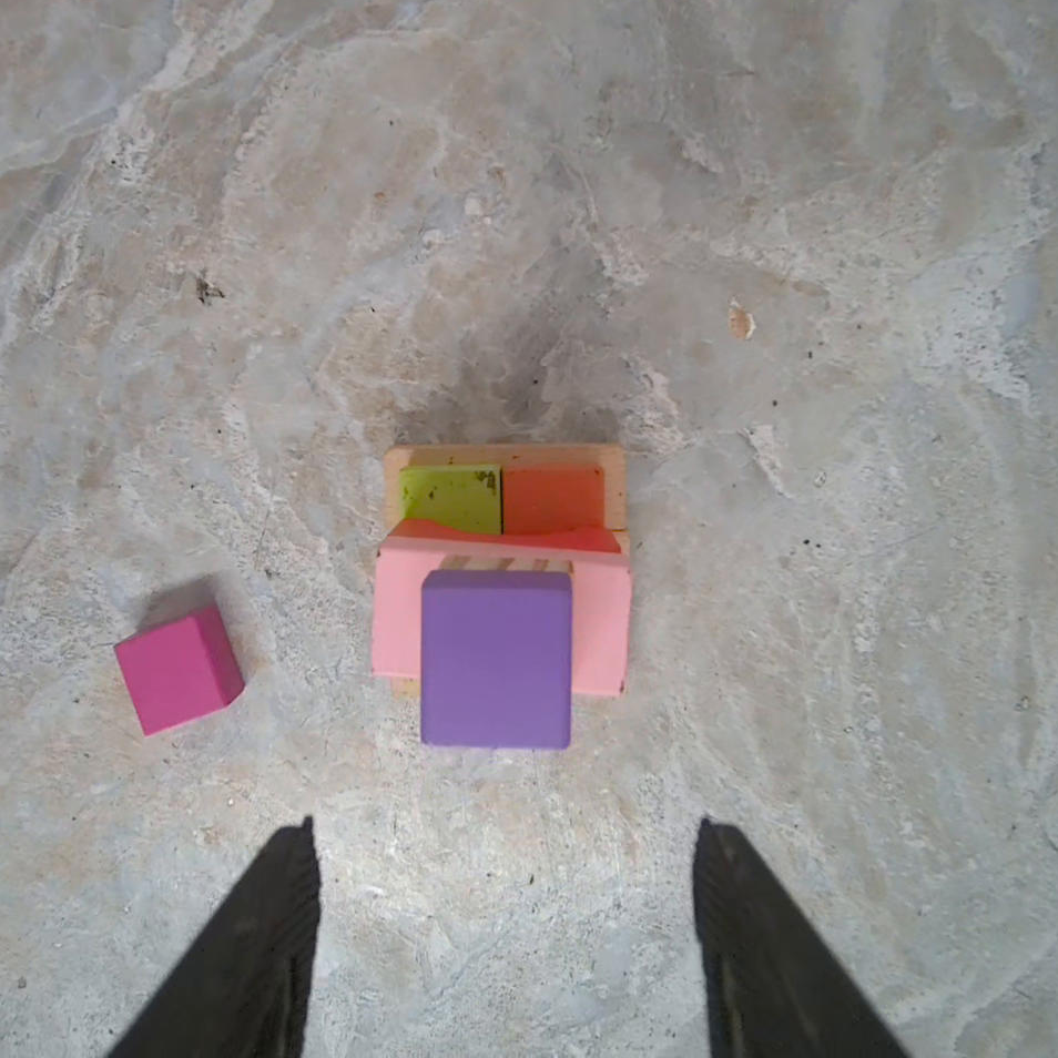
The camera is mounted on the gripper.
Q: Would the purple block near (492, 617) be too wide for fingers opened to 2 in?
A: No.
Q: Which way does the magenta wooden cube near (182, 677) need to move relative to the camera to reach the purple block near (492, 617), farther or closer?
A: Closer.
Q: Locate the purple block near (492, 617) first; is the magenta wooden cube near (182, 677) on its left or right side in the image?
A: Left.
